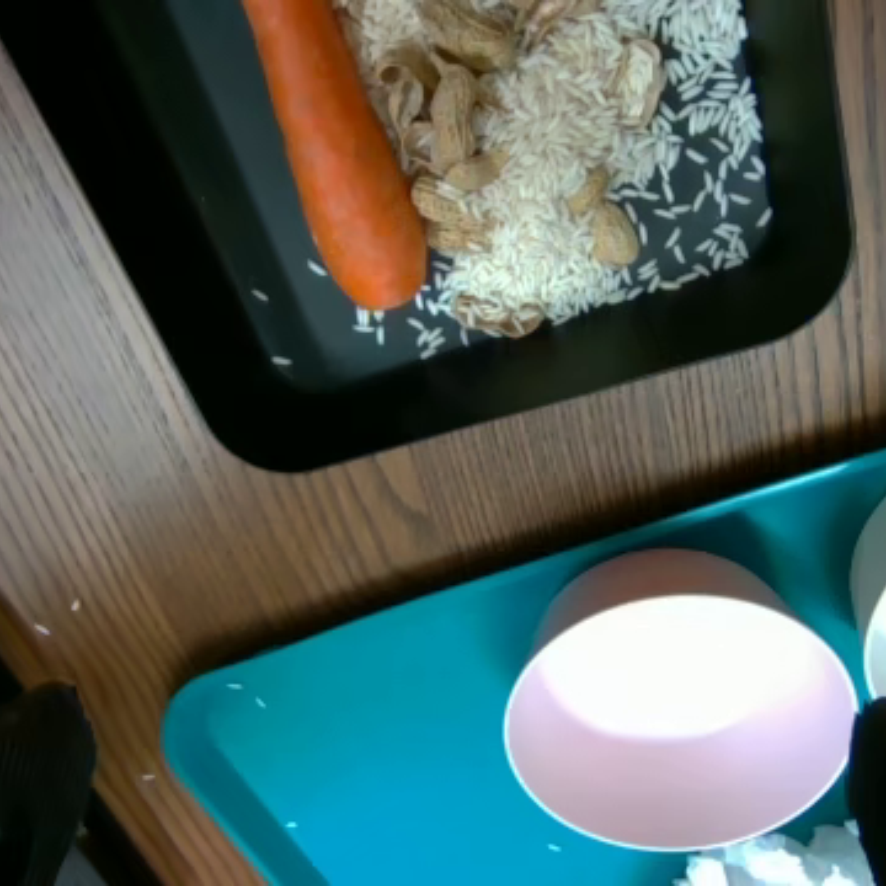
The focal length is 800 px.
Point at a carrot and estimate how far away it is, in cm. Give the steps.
Location: (353, 185)
Opposite edges: (291, 164), (382, 131)
Size in pixels = √((382 − 291)² + (164 − 131)²) = 97 px
True size ≈ 2.6 cm
Distance from the camera = focal length × true size ÷ size in pixels = 800 × 2.6 ÷ 97 = 21.4 cm
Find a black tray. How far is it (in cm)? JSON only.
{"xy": [139, 65], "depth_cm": 22.7}
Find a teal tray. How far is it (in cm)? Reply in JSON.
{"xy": [335, 737], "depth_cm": 34.9}
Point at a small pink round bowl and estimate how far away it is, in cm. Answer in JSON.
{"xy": [680, 712], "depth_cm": 32.4}
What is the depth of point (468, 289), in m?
0.25
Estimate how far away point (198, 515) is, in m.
0.30
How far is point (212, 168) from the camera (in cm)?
24.0
